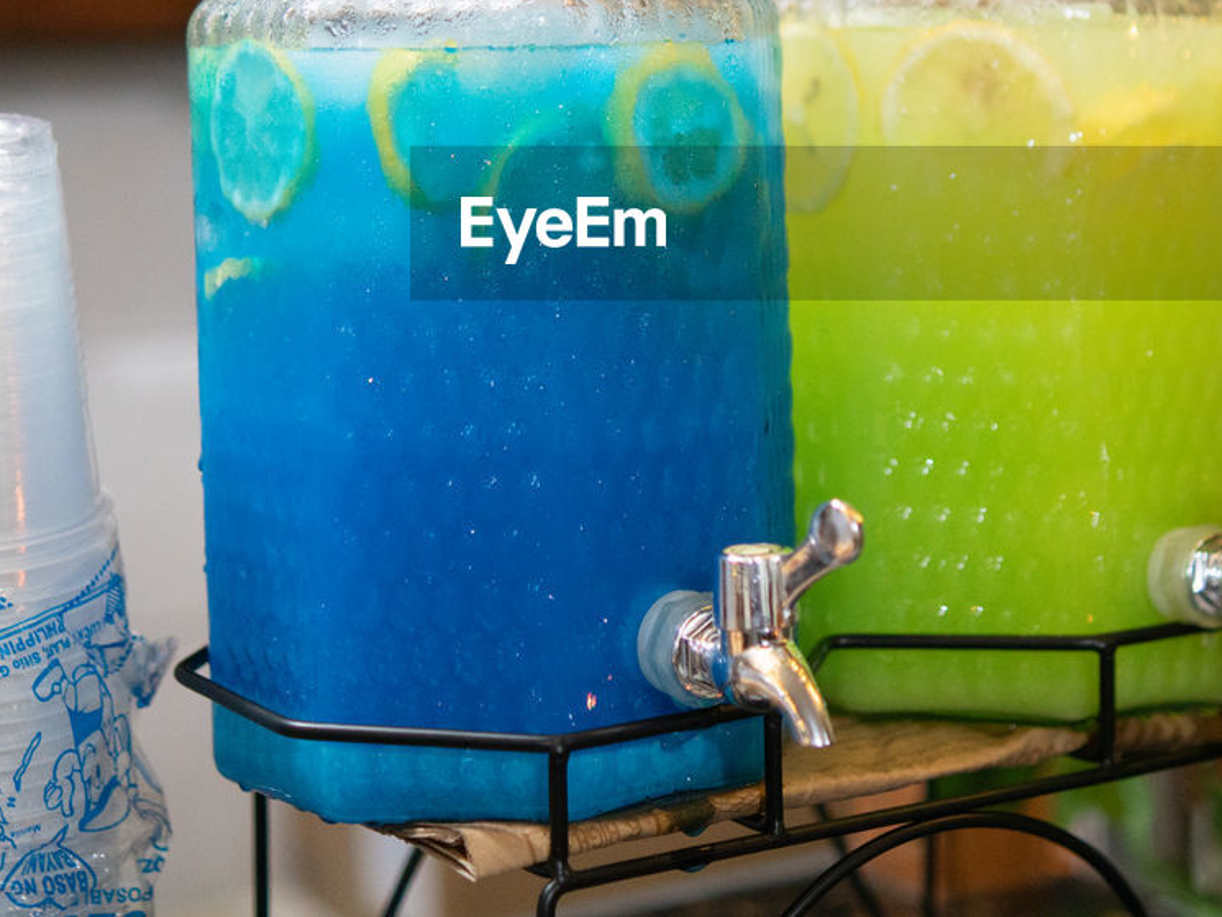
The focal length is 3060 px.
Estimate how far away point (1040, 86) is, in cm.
92.2
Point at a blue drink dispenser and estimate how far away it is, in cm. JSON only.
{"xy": [524, 351], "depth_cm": 84.1}
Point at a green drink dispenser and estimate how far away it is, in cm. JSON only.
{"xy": [1019, 197], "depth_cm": 92.9}
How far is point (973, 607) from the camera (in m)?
0.945
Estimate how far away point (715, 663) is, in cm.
83.5
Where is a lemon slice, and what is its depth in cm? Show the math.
Position in the image: (975, 91)
Edge pixels: (884, 86), (1071, 104)
Apparent size = sqrt((1071 - 884)^2 + (104 - 86)^2) = 188 px
Physical size ≈ 5.7 cm
Distance = focal length * physical size / apparent size = 3060 * 5.7 / 188 = 92.8 cm
